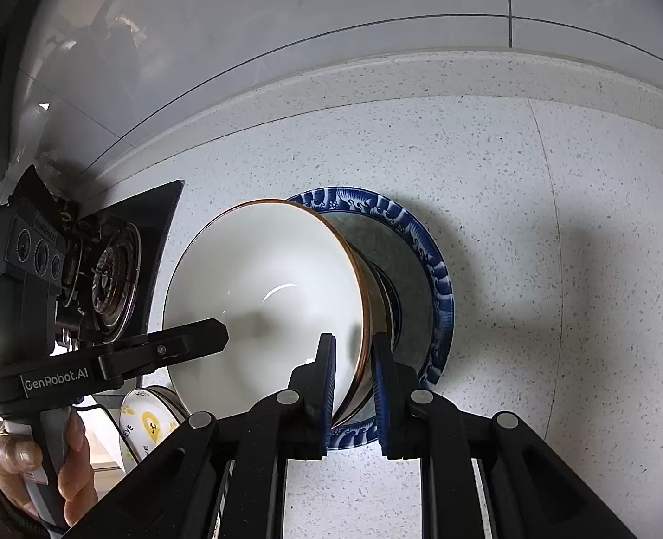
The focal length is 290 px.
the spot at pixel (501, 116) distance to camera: 7.2 inches.
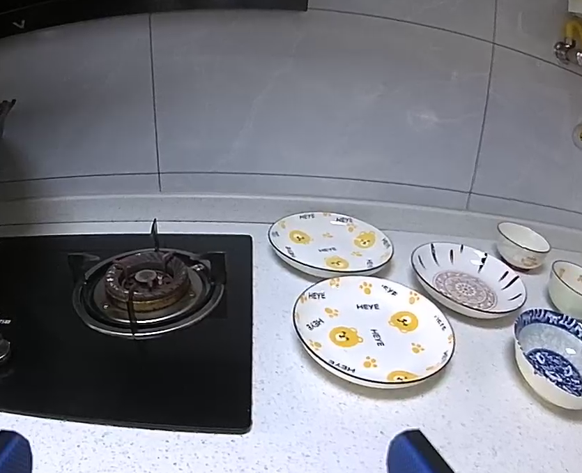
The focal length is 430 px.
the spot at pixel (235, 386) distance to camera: 16.4 inches.
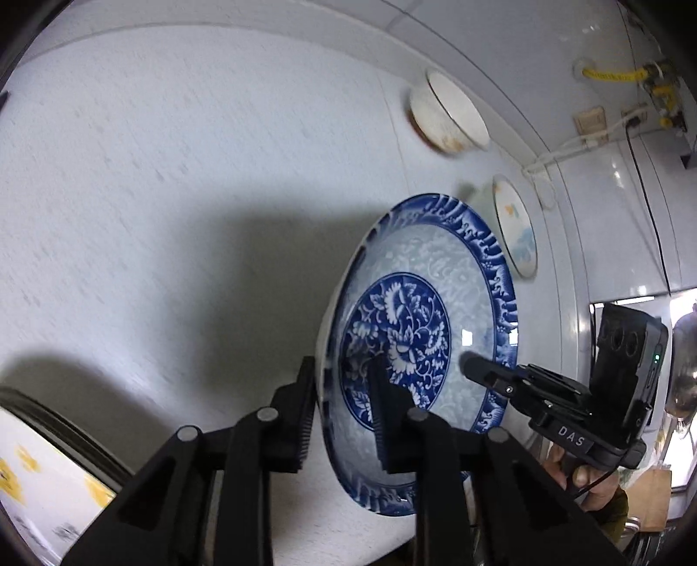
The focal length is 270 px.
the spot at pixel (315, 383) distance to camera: 3.9 inches.
